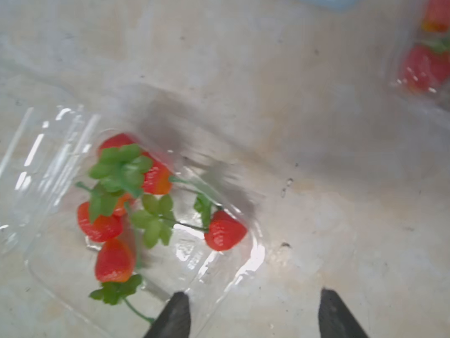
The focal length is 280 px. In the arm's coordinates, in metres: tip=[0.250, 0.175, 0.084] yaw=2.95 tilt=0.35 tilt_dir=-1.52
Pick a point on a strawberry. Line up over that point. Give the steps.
Strawberry: at (226, 233)
Spot straight below the gripper: (268, 211)
Gap right in the image ≈ -0.022 m
Gap up in the image ≈ -0.007 m
Image right, in the arm's axes = (cos(yaw), sin(yaw)) = (cos(2.95), sin(2.95)) = (-0.982, 0.190)
Image up, in the arm's axes = (-sin(yaw), cos(yaw)) = (-0.190, -0.982)
Move = gap right · image right + gap up · image up = -0.022 · (-0.982, 0.190) + (-0.007) · (-0.190, -0.982) = (0.023, 0.003) m
New position = tip + move = (0.250, 0.175) + (0.023, 0.003) = (0.273, 0.178) m
Length of the move = √(0.023² + 0.003²) = 0.023 m
Lined up to begin with (within 0.02 m)? 0.023 ≥ 0.02, so no
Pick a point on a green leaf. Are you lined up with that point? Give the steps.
Green leaf: at (142, 218)
Spot straight below the gripper: (268, 211)
Gap right in the image ≈ -0.066 m
Gap up in the image ≈ 0.000 m
Image right, in the arm's axes = (cos(yaw), sin(yaw)) = (cos(2.95), sin(2.95)) = (-0.982, 0.190)
Image up, in the arm's axes = (-sin(yaw), cos(yaw)) = (-0.190, -0.982)
Move = gap right · image right + gap up · image up = -0.066 · (-0.982, 0.190) + 0.000 · (-0.190, -0.982) = (0.065, -0.013) m
New position = tip + move = (0.250, 0.175) + (0.065, -0.013) = (0.315, 0.162) m
Length of the move = √(0.065² + (-0.013)²) = 0.066 m
Lined up (within 0.02 m)? 0.066 ≥ 0.02, so no
